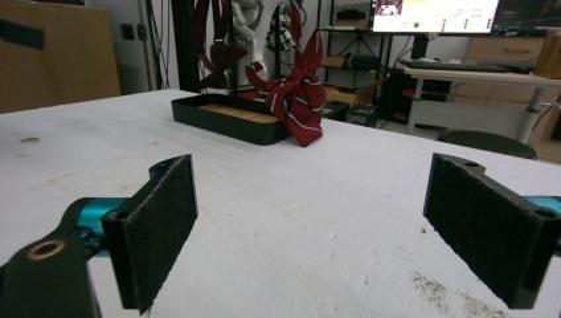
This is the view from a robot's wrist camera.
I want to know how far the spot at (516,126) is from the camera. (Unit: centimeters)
Roughly 158.5 centimeters from the viewpoint.

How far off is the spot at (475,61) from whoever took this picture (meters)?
About 2.059 meters.

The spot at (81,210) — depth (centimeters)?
About 7.3 centimeters.

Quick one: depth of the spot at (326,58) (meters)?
Depth: 3.064 meters.

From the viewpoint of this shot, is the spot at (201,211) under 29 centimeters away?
Yes.

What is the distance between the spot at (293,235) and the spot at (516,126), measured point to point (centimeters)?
About 191.0 centimeters, straight-line.

